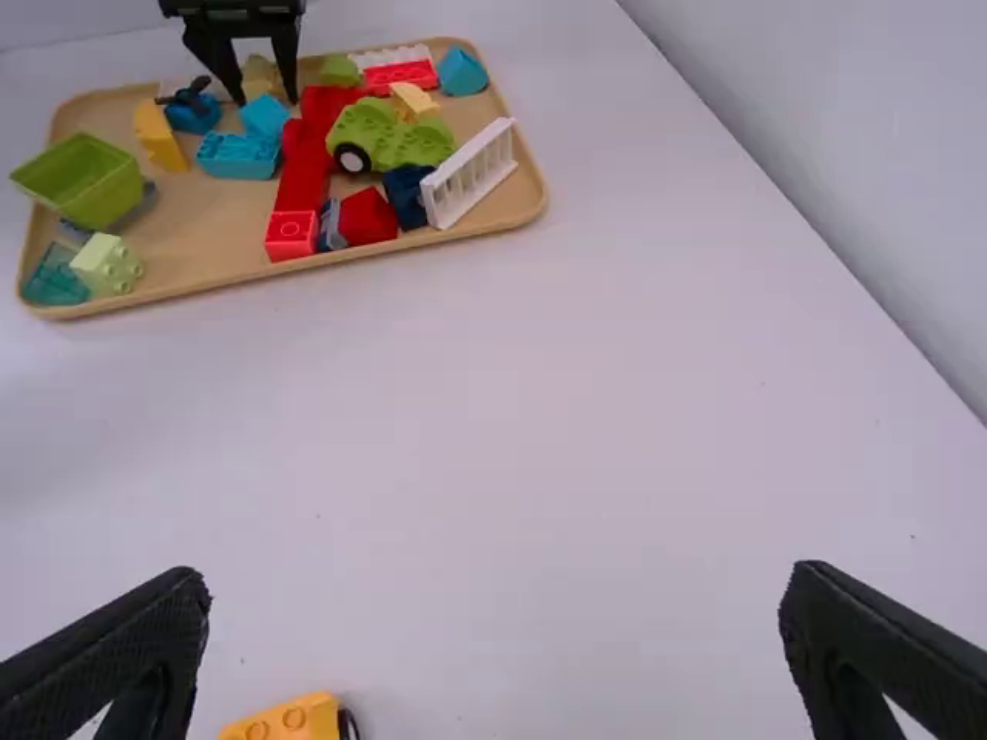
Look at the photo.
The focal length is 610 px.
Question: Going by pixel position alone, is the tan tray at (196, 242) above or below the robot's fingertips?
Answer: above

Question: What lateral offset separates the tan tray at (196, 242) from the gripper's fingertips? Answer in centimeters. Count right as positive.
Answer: -22.3

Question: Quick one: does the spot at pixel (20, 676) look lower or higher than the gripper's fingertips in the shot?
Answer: lower

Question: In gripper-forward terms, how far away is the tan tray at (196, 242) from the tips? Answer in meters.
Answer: 0.372

